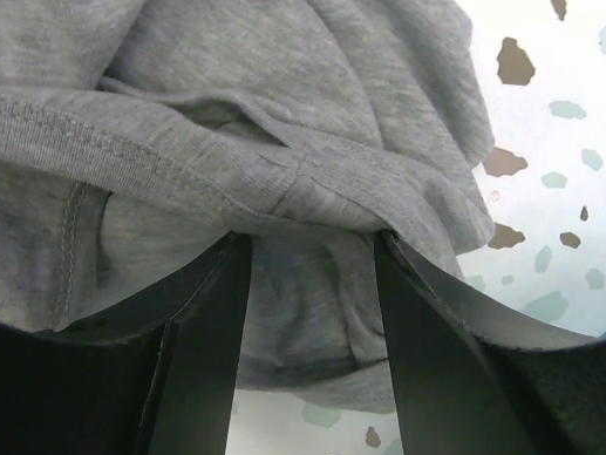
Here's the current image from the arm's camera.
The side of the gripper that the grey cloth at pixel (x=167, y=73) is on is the left.
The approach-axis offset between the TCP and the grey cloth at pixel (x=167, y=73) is 31 mm.
